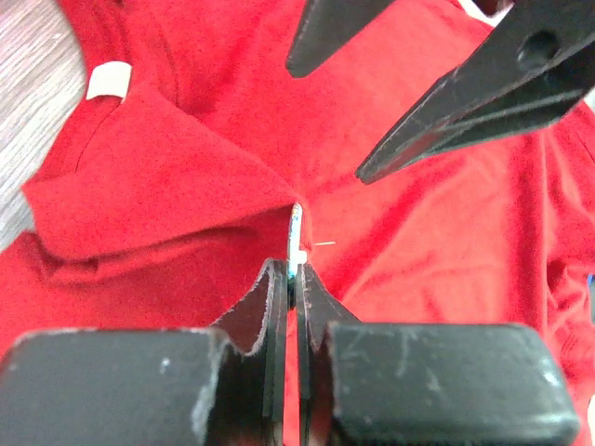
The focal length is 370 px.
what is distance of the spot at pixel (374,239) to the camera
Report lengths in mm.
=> 282 mm
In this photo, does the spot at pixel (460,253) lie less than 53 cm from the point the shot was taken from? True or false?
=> true
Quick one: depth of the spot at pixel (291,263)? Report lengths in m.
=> 0.128 m
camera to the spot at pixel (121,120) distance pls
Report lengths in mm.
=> 184 mm
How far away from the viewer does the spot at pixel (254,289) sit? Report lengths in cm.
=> 11.0 cm
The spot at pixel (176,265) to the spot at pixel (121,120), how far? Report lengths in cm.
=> 8.0 cm
